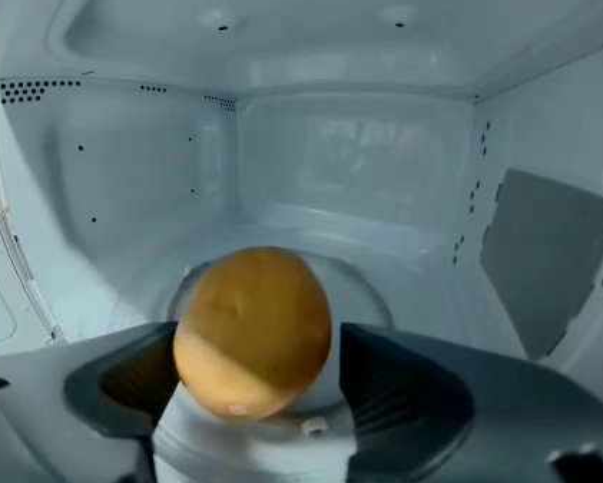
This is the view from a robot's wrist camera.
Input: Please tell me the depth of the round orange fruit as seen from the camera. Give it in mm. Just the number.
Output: 70
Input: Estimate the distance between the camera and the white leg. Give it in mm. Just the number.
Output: white leg not found
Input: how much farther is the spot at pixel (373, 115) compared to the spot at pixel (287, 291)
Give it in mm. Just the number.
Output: 136
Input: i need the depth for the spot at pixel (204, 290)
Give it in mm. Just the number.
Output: 84
